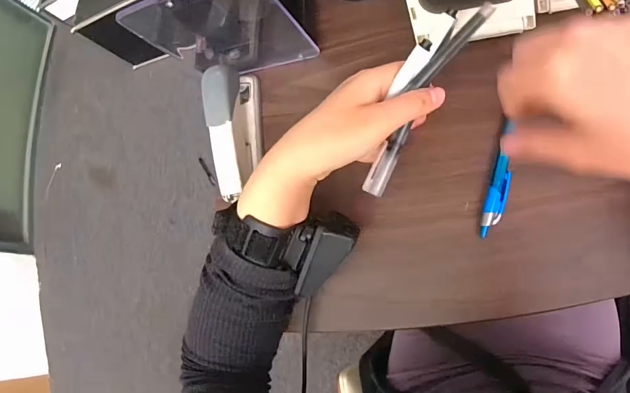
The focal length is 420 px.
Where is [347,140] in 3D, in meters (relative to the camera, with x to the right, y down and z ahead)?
(0.021, -0.036, 0.265)

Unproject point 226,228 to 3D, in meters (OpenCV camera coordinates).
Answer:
(-0.064, 0.024, 0.297)

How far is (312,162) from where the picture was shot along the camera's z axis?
272mm

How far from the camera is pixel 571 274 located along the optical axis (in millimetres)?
282

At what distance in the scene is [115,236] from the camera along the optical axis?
1.40 metres

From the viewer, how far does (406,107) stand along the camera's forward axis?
0.847ft

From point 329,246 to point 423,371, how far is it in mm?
267

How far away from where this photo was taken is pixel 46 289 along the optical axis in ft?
5.18

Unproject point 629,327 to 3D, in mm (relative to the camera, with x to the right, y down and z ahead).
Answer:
(454, 221, 473)

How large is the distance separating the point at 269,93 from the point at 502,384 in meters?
0.39

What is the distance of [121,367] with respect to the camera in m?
1.38

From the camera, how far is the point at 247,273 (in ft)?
0.96

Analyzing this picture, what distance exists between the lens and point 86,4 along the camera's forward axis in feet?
3.64

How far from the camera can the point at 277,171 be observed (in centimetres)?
27.5
